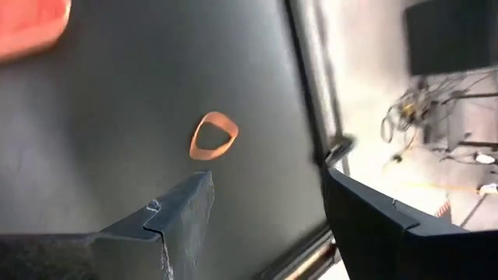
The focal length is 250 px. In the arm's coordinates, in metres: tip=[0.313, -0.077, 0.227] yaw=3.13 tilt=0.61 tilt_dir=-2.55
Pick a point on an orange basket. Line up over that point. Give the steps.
Orange basket: at (33, 19)
Going straight down, the gripper lands at: (160, 149)
Error right in the image: about -0.116 m
Error up in the image: about 0.120 m
Image right, in the arm's axes = (cos(yaw), sin(yaw)) = (cos(3.13), sin(3.13)) = (-1.000, 0.012)
Image up, in the arm's axes = (-sin(yaw), cos(yaw)) = (-0.012, -1.000)
Move = error right * image right + error up * image up = -0.116 * (-1.000, 0.012) + 0.120 * (-0.012, -1.000) = (0.115, -0.121) m
Target = tip + move = (0.313, -0.077) + (0.115, -0.121) = (0.428, -0.198) m
Length of the move = sqrt(0.115^2 + (-0.121)^2) = 0.167 m
Lined up before moving (within 0.02 m)? 0.167 >= 0.02, so no
